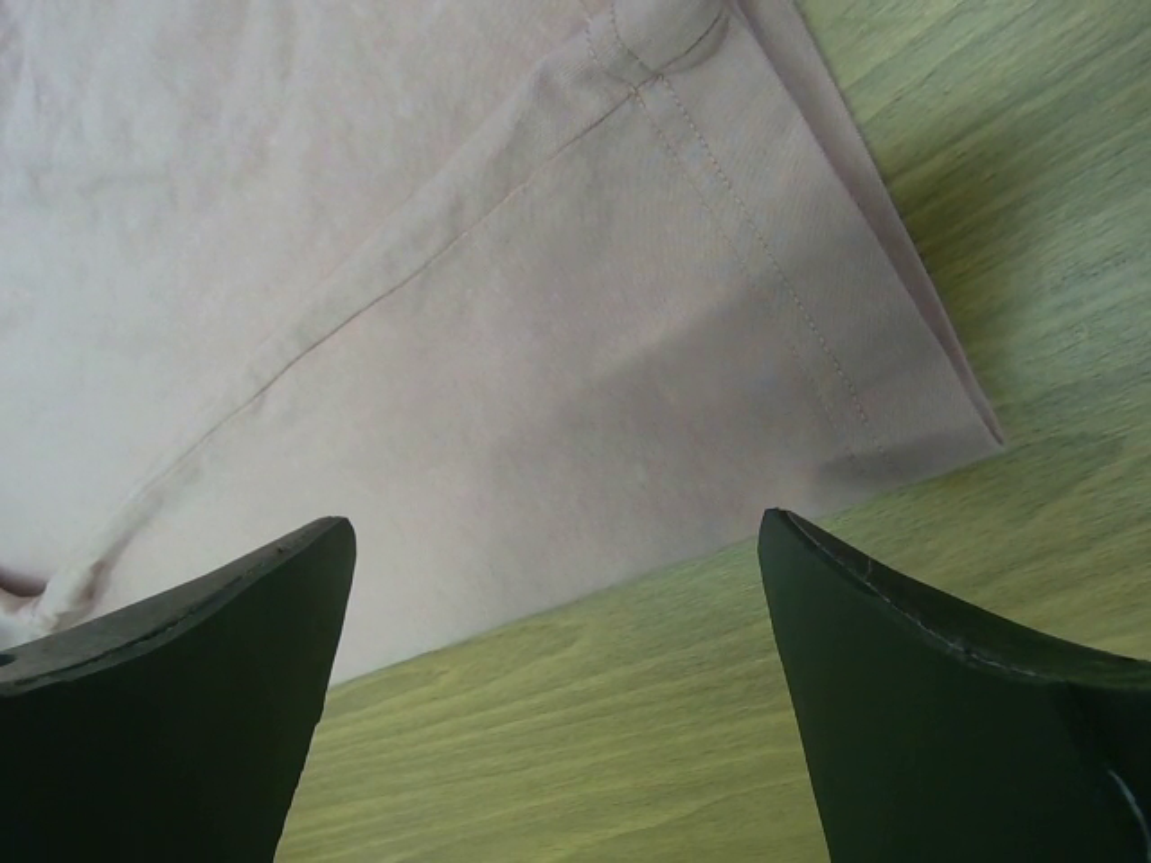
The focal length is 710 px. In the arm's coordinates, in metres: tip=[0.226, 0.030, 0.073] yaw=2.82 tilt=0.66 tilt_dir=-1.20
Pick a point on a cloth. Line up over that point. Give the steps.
Cloth: at (542, 288)
Spot straight below the gripper: (640, 447)
Offset right in the picture ≈ -0.027 m
Offset up in the picture ≈ 0.040 m
Picture right, in the arm's axes = (cos(yaw), sin(yaw)) = (cos(2.82), sin(2.82)) = (-0.949, 0.316)
Picture up, in the arm's axes = (-sin(yaw), cos(yaw)) = (-0.316, -0.949)
Move = offset right × picture right + offset up × picture up = -0.027 × (-0.949, 0.316) + 0.040 × (-0.316, -0.949) = (0.013, -0.046) m
New position = tip + move = (0.226, 0.030) + (0.013, -0.046) = (0.239, -0.016) m
Length of the move = √(0.013² + (-0.046)²) = 0.048 m
Lined up before the move (within 0.02 m)? 0.048 ≥ 0.02, so no
